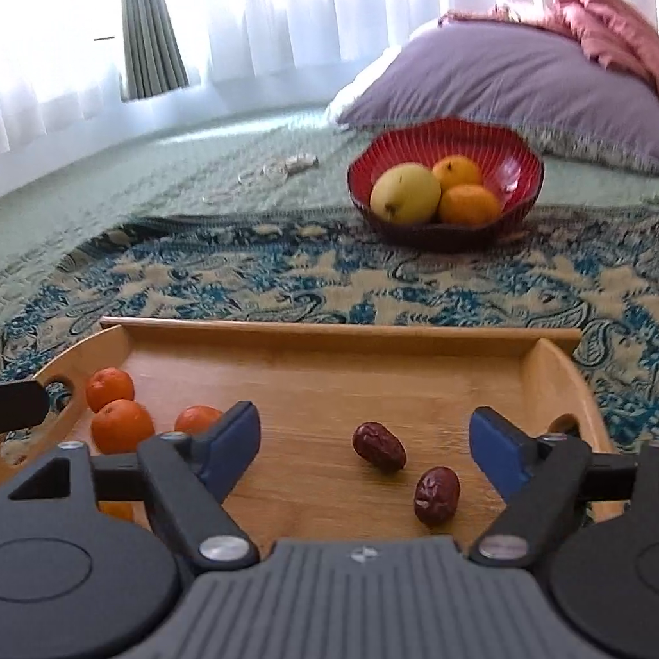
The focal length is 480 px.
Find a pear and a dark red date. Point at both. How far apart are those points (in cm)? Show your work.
Pear: pixel (405, 195), depth ≈ 47.2 cm
Dark red date: pixel (437, 493), depth ≈ 20.7 cm
Gap across the image ≈ 19.3 cm
Depth gap = 47.2 - 20.7 = 26.5 cm
Straight-line distance = sqrt(gap across the image^2 + depth gap^2) = sqrt(19.3^2 + 26.5^2) = 32.8 cm
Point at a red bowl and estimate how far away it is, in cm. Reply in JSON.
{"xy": [512, 172], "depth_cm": 51.1}
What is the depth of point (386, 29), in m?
1.407
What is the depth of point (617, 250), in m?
0.426
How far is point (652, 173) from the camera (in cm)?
66.0
